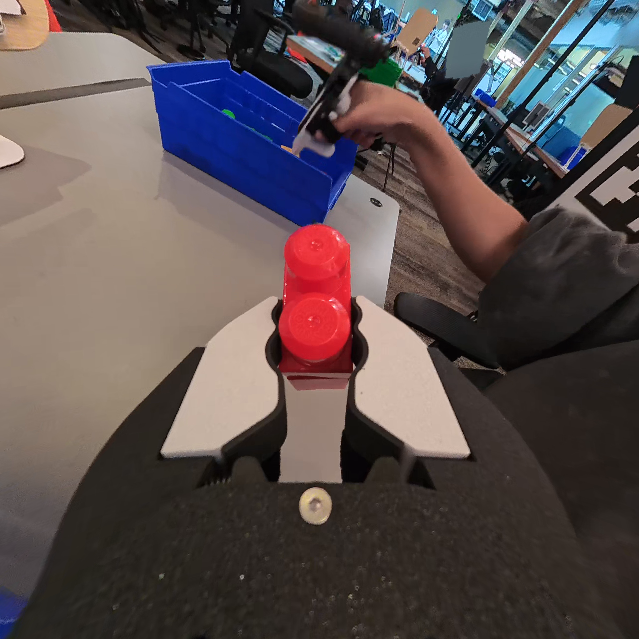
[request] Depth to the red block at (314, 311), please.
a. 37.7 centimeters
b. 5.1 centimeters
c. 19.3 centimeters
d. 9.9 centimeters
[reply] d
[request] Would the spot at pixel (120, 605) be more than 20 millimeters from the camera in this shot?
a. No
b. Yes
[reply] b
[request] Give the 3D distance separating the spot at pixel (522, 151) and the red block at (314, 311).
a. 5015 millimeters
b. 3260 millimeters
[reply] b
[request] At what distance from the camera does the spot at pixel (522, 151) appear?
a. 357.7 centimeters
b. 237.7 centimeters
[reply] b
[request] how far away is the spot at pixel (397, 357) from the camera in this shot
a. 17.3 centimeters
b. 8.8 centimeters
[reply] b
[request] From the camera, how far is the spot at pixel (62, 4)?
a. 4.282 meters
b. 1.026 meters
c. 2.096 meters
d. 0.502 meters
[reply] c
